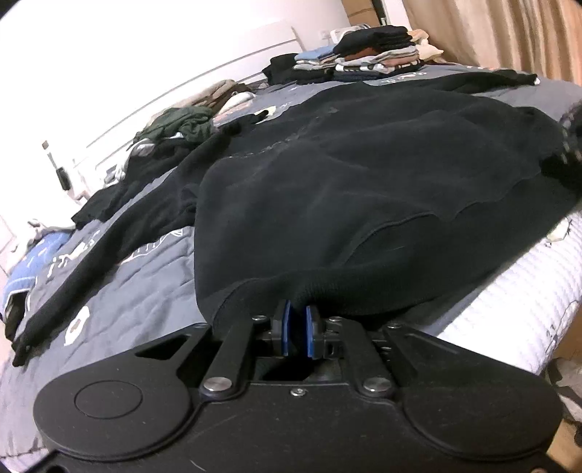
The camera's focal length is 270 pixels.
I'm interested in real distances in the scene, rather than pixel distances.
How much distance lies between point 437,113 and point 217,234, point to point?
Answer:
29.9 cm
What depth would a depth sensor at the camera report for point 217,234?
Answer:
25.4 cm
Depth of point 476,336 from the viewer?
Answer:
14.0 cm
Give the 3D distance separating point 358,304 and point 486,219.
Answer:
12.8 cm
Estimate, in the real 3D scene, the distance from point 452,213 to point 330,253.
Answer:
10.2 cm
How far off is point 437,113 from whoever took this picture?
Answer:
28.5 cm
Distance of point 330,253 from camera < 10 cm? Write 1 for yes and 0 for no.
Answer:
0
